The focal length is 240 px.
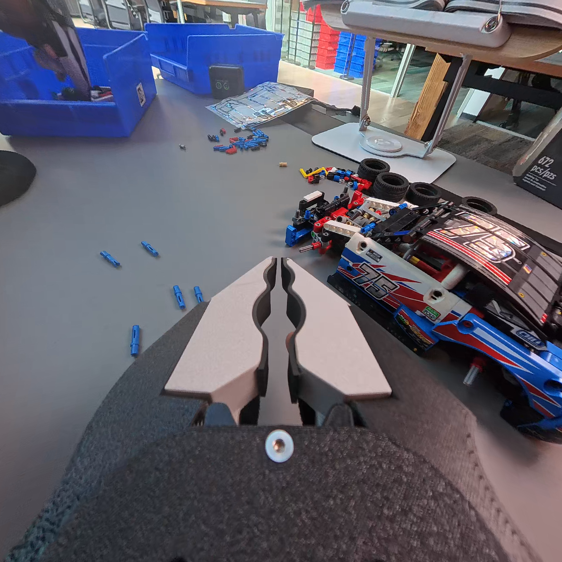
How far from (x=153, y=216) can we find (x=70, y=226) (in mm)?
82

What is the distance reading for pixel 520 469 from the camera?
0.141m

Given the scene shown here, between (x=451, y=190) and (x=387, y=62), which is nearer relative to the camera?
(x=451, y=190)

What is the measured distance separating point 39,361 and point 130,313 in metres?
0.061

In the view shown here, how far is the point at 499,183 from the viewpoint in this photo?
37.4 centimetres

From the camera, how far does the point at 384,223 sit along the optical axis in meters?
0.204

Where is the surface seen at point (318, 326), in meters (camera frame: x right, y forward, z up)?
(0.014, 0.085, -0.016)

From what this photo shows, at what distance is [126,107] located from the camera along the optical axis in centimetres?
38.5

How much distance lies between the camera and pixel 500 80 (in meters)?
1.147

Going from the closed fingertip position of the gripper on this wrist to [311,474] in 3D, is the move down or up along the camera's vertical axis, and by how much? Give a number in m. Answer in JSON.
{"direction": "down", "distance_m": 0.052}

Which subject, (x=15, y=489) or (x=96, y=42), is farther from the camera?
(x=96, y=42)

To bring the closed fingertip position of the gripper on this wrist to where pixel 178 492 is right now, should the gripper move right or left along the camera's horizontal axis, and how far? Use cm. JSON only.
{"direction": "left", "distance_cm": 1.9}

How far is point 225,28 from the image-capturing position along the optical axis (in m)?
0.688

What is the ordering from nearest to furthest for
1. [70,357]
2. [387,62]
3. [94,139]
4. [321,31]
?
1. [70,357]
2. [94,139]
3. [321,31]
4. [387,62]

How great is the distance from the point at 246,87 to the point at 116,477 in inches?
32.65

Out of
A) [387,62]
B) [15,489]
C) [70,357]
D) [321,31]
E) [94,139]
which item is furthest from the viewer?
[387,62]

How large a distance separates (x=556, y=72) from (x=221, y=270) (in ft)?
5.363

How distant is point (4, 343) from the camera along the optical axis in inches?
6.73

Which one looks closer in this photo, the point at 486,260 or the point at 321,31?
the point at 486,260

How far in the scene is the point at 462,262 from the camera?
151 mm

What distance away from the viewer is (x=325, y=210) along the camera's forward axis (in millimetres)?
243

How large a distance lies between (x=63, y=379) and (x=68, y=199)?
0.234m

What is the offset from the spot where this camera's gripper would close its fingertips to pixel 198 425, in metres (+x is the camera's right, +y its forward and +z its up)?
(-0.020, -0.094, -0.050)

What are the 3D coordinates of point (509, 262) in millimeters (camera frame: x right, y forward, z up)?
(150, 155, 12)

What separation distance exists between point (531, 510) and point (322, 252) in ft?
0.703

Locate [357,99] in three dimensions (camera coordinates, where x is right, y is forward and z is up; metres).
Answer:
(0.999, 3.089, 2.380)

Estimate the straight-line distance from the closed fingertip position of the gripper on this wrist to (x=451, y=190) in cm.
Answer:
34.3
